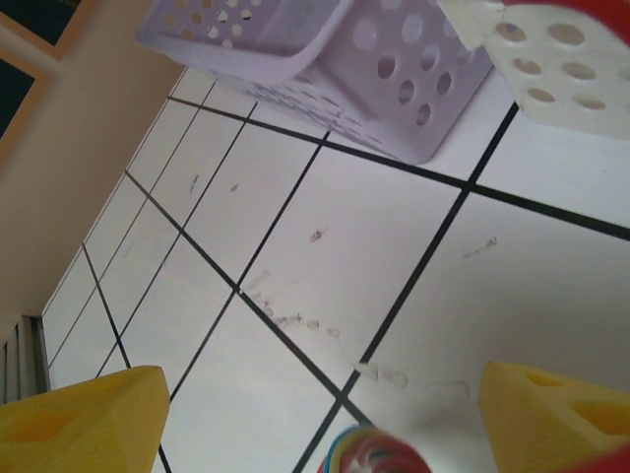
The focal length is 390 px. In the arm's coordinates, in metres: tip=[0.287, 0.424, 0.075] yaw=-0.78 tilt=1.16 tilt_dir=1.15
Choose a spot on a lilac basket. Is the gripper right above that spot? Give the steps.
Lilac basket: at (324, 49)
Going straight down, the gripper lands at: (435, 413)
Offset right in the image ~ 0.021 m, ignoring height (the point only appears left of the landing spot because of the viewpoint)
Offset up in the image ~ 0.087 m
Image right, in the arm's axes = (cos(yaw), sin(yaw)) = (cos(-0.78), sin(-0.78)) = (0.711, -0.703)
Image up, in the arm's axes = (-sin(yaw), cos(yaw)) = (0.703, 0.711)
Move = offset right * image right + offset up * image up = 0.021 * (0.711, -0.703) + 0.087 * (0.703, 0.711) = (0.076, 0.047) m
New position = tip + move = (0.287, 0.424) + (0.076, 0.047) = (0.363, 0.471) m
Distance to move = sqrt(0.076**2 + 0.047**2) = 0.089 m
Lined up (within 0.02 m)? 0.089 >= 0.02, so no
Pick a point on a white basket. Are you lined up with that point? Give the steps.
White basket: at (561, 59)
Going straight down, the gripper lands at: (435, 413)
Offset right in the image ~ 0.073 m
Offset up in the image ~ 0.072 m
Image right, in the arm's axes = (cos(yaw), sin(yaw)) = (cos(-0.78), sin(-0.78)) = (0.711, -0.703)
Image up, in the arm's axes = (-sin(yaw), cos(yaw)) = (0.703, 0.711)
Move = offset right * image right + offset up * image up = 0.073 * (0.711, -0.703) + 0.072 * (0.703, 0.711) = (0.103, 0.000) m
New position = tip + move = (0.287, 0.424) + (0.103, 0.000) = (0.390, 0.424) m
Distance to move = sqrt(0.103**2 + 0.000**2) = 0.103 m
Lined up (within 0.02 m)? 0.103 >= 0.02, so no
